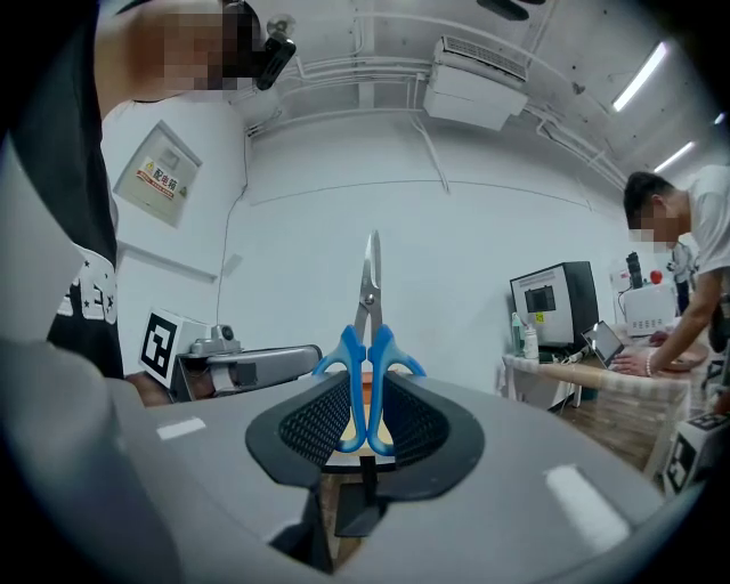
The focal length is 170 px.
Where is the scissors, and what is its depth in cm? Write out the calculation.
Location: (383, 354)
Opposite edges: (342, 334), (420, 366)
Span in the image = sqrt((420 - 342)^2 + (366 - 334)^2) = 84 px
Actual span ≈ 5.5 cm
Depth = focal length * actual span / span in the image = 170 * 5.5 / 84 = 11.1 cm
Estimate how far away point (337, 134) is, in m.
1.35
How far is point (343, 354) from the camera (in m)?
0.11
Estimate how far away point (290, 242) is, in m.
1.17
